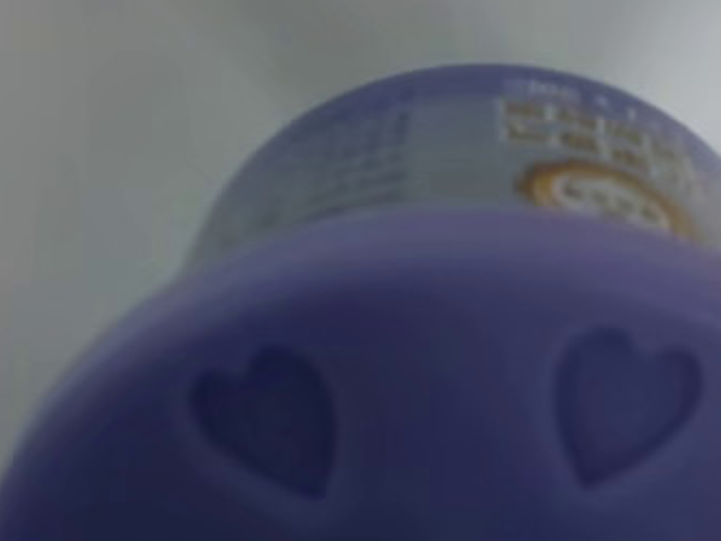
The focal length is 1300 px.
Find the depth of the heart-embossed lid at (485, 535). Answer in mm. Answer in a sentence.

Measured from the camera, the heart-embossed lid at (485, 535) is 82 mm away.

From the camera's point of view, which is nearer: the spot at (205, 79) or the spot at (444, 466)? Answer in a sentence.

From the camera's viewpoint, the closer of the spot at (205, 79) and the spot at (444, 466) is the spot at (444, 466).

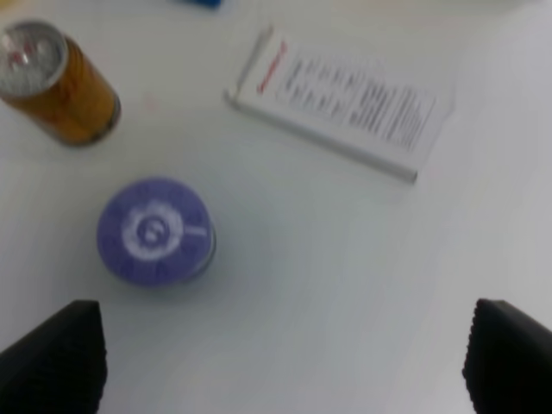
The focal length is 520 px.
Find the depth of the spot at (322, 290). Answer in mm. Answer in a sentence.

Measured from the camera, the spot at (322, 290) is 385 mm away.

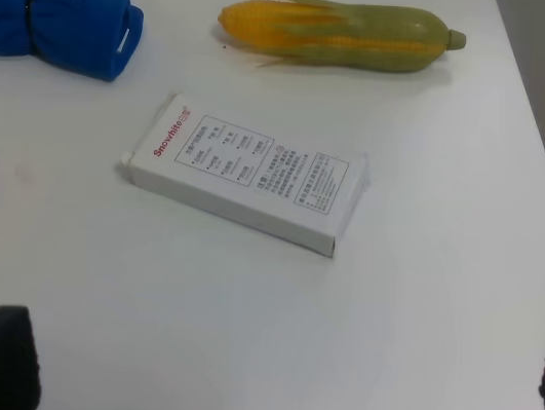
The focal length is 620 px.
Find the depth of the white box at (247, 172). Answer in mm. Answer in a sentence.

Measured from the camera, the white box at (247, 172) is 426 mm away.

